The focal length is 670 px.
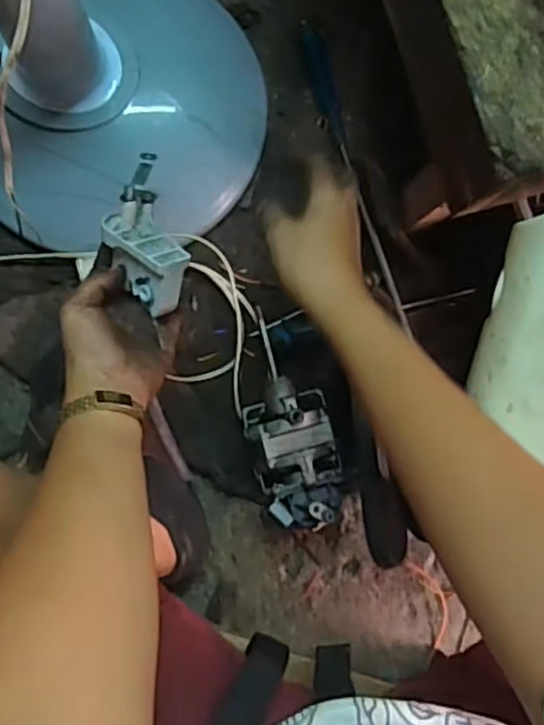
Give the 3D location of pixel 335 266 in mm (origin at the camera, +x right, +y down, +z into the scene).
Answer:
(40, -61, 418)

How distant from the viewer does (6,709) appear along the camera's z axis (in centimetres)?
27.2

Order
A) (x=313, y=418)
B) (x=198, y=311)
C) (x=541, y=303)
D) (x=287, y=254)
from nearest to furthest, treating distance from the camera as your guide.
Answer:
1. (x=541, y=303)
2. (x=287, y=254)
3. (x=313, y=418)
4. (x=198, y=311)

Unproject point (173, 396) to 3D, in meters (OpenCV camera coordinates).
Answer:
(-0.094, 0.031, 0.653)

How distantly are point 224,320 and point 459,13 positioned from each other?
373 millimetres

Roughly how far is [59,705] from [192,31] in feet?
1.885

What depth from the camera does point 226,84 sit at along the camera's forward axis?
0.640 m

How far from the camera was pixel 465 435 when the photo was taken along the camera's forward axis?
1.126 feet

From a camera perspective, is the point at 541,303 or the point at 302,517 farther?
the point at 302,517

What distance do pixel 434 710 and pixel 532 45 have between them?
37.7 cm

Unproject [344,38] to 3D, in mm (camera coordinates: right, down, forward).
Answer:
(75, -335, 673)

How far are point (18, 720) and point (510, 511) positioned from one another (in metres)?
0.226

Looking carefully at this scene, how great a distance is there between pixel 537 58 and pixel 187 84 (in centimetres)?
36.1

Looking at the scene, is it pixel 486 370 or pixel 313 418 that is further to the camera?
pixel 313 418

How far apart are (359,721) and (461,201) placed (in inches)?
12.19

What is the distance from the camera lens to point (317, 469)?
24.31 inches

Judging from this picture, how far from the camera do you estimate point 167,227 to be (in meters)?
0.647

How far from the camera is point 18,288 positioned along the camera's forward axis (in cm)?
64.8

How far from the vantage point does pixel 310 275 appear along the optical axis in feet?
1.355

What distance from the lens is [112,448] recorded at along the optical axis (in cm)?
40.6

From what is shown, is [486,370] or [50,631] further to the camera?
[486,370]

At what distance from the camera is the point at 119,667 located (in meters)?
0.305

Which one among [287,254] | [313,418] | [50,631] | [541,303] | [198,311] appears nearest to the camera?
[50,631]
